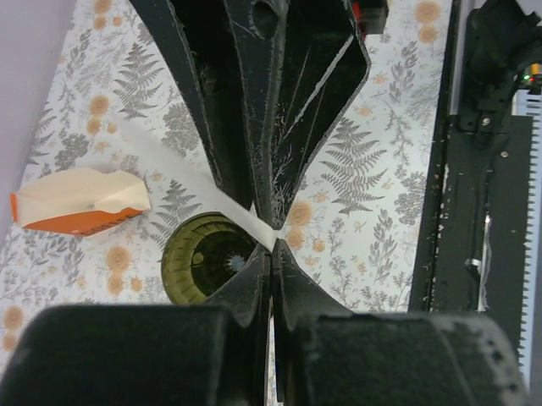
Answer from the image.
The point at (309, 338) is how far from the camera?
1.4in.
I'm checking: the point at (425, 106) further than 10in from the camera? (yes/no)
Yes.
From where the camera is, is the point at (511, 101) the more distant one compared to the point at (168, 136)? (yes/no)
No.
